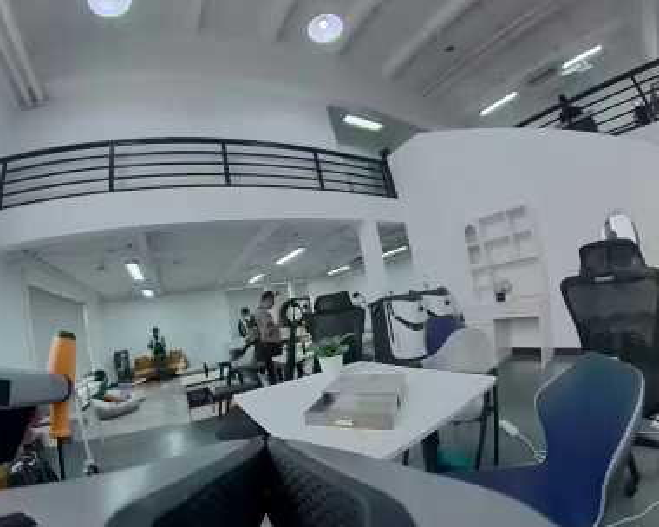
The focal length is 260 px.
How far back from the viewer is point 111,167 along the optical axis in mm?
2608

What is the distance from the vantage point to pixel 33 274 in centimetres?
245.0

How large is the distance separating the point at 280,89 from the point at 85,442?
5625mm

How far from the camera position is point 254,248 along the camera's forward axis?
5093 mm

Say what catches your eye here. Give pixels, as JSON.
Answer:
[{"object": "shallow grey-brown open box", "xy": [356, 401]}, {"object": "screwdriver", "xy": [65, 349]}]

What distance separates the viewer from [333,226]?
4985 mm

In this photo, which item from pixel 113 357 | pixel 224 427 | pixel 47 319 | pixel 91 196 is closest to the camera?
pixel 224 427

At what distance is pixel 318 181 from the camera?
13.974ft

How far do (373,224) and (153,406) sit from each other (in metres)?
4.96

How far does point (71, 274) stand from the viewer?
366.2 centimetres

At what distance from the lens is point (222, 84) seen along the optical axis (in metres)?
3.78

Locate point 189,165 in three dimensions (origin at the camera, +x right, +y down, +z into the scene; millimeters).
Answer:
(-1804, -1391, 3188)

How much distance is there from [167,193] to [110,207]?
27.38 inches

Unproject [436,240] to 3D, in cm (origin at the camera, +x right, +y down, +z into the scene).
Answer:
(166.7, -38.9, 416.3)

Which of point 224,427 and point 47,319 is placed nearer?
point 224,427

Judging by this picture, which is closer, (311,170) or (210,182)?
(210,182)

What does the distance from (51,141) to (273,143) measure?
322.5 cm

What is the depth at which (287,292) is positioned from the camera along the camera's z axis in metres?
7.36
